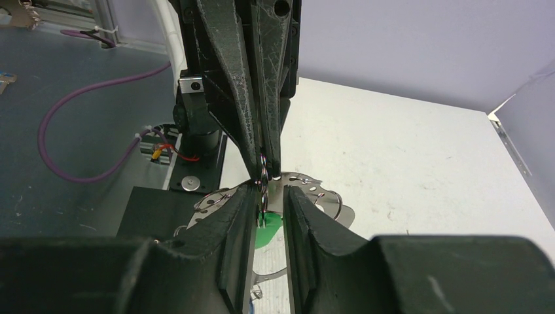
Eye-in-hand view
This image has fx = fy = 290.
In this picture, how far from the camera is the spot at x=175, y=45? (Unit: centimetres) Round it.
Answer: 41
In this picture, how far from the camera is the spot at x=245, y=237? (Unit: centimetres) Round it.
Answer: 10
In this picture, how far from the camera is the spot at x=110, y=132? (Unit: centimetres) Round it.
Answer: 50
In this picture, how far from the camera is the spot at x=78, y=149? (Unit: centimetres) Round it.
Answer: 47
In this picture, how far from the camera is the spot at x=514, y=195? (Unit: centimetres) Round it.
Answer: 63
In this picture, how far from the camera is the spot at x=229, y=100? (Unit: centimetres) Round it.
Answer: 16
